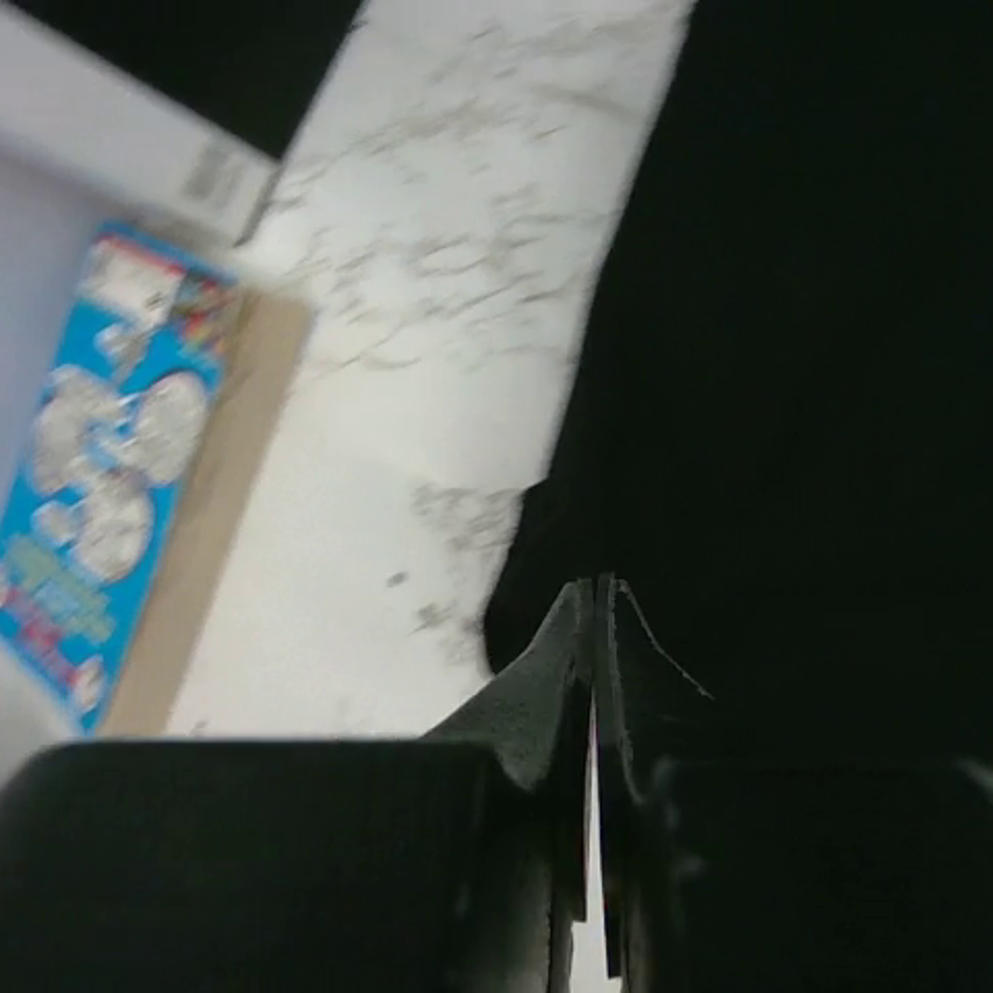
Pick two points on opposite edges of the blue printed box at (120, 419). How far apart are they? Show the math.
Real size ≈ 19.7 cm
Edge pixels: (35, 675), (177, 250)
Apparent size = √((177 − 35)² + (675 − 250)²) = 448 px
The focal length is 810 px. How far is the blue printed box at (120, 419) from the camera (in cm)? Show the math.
Depth = focal length × real size ÷ apparent size = 810 × 19.7 ÷ 448 = 35.6 cm
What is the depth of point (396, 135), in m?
0.322
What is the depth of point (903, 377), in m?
0.213
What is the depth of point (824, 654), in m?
0.218
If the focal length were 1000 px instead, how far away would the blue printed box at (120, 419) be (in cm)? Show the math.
Depth = focal length × real size ÷ apparent size = 1000 × 19.7 ÷ 448 = 44.0 cm
